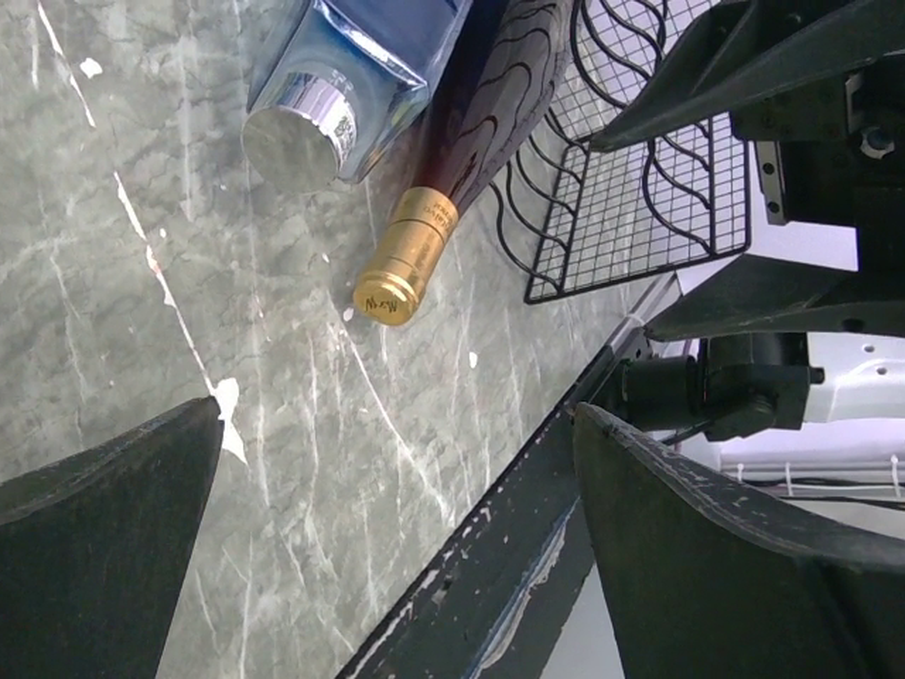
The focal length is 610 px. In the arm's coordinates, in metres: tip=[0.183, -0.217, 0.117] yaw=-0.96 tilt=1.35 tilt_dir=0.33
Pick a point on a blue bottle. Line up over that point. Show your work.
Blue bottle: pixel (348, 71)
Where the gripper would land: (163, 453)
Offset right in the picture ≈ 0.002 m
Offset up in the picture ≈ 0.123 m
Picture right, in the arm's axes = (cos(yaw), sin(yaw)) = (cos(-0.96), sin(-0.96)) = (0.574, -0.819)
Picture up, in the arm's axes = (-sin(yaw), cos(yaw)) = (0.819, 0.574)
Move = offset right · picture right + offset up · picture up = 0.002 · (0.574, -0.819) + 0.123 · (0.819, 0.574) = (0.102, 0.069) m
Target = tip + move = (0.183, -0.217) + (0.102, 0.069) = (0.285, -0.148) m
Distance to move = √(0.102² + 0.069²) = 0.123 m
Already lined up (within 0.02 m)? 0.123 ≥ 0.02, so no
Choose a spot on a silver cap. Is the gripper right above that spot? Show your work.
Silver cap: pixel (299, 130)
Where the gripper would land: (163, 453)
Offset right in the picture ≈ -0.011 m, after correcting for the viewing angle (in raw pixels, the point is right of the landing spot)
Offset up in the picture ≈ 0.094 m
Picture right, in the arm's axes = (cos(yaw), sin(yaw)) = (cos(-0.96), sin(-0.96)) = (0.574, -0.819)
Picture up, in the arm's axes = (-sin(yaw), cos(yaw)) = (0.819, 0.574)
Move = offset right · picture right + offset up · picture up = -0.011 · (0.574, -0.819) + 0.094 · (0.819, 0.574) = (0.071, 0.063) m
Target = tip + move = (0.183, -0.217) + (0.071, 0.063) = (0.254, -0.154) m
Distance to move = √(0.071² + 0.063²) = 0.095 m
Lined up (within 0.02 m)? 0.095 ≥ 0.02, so no
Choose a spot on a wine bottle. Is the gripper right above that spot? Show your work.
Wine bottle: pixel (502, 77)
Where the gripper would land: (163, 453)
Offset right in the picture ≈ 0.119 m
Offset up in the picture ≈ 0.210 m
Picture right, in the arm's axes = (cos(yaw), sin(yaw)) = (cos(-0.96), sin(-0.96)) = (0.574, -0.819)
Picture up, in the arm's axes = (-sin(yaw), cos(yaw)) = (0.819, 0.574)
Move = offset right · picture right + offset up · picture up = 0.119 · (0.574, -0.819) + 0.210 · (0.819, 0.574) = (0.240, 0.023) m
Target = tip + move = (0.183, -0.217) + (0.240, 0.023) = (0.423, -0.194) m
Distance to move = √(0.240² + 0.023²) = 0.241 m
Lined up (within 0.02 m)? 0.241 ≥ 0.02, so no
